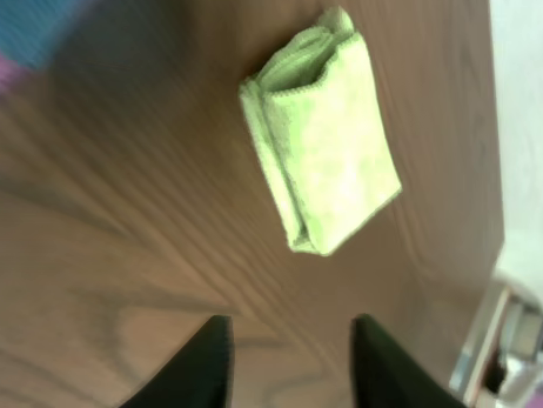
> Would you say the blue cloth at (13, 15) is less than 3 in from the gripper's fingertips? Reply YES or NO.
NO.
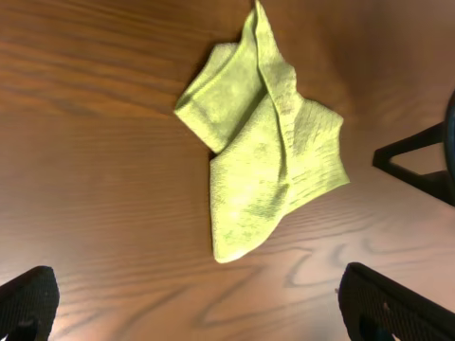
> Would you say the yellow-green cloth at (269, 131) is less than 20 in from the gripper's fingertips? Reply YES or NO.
YES.
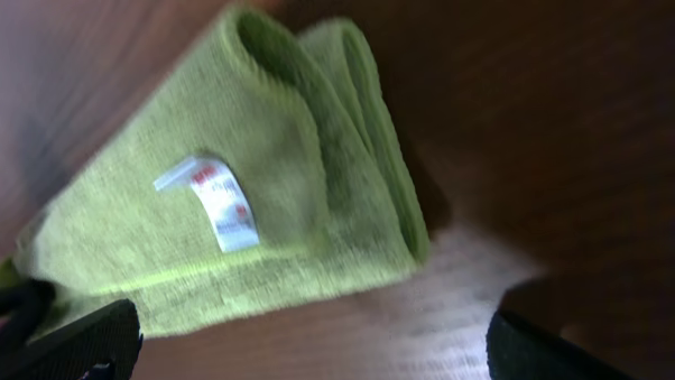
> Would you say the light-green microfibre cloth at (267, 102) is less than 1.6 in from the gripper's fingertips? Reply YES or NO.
NO.
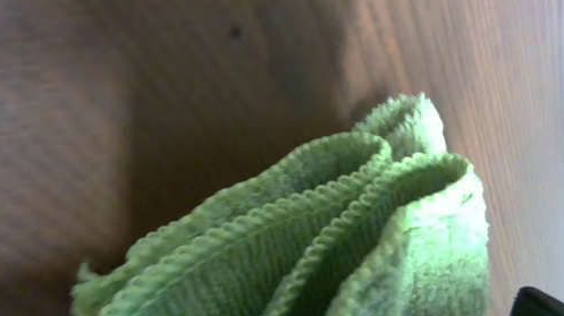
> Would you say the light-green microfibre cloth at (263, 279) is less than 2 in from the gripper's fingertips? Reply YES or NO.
YES.
